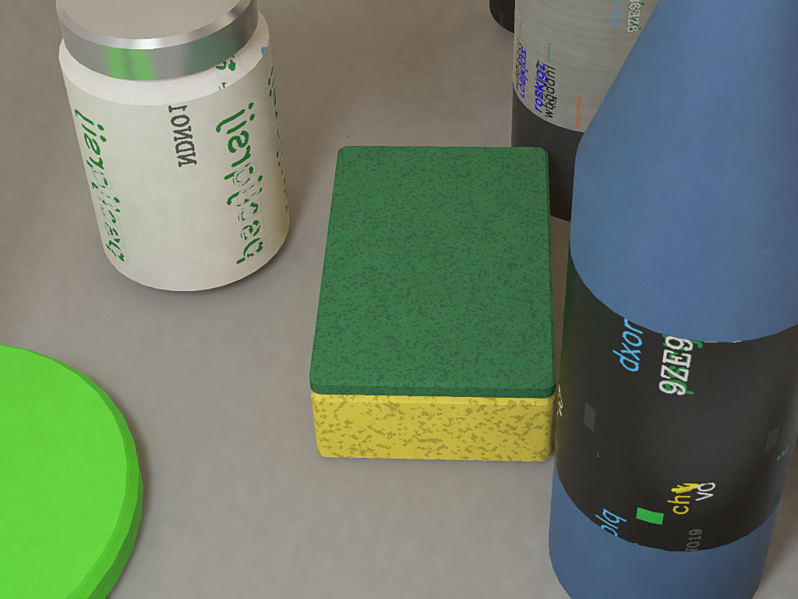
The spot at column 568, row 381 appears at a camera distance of 0.349 meters.
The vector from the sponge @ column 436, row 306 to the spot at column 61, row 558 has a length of 0.129 meters.
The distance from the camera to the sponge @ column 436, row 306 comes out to 0.430 meters.
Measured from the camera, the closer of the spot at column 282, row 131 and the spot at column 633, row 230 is the spot at column 633, row 230.
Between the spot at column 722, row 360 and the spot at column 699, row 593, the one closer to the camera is the spot at column 722, row 360.
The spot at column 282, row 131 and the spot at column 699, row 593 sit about 0.255 meters from each other.
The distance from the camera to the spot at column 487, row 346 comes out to 0.418 meters.
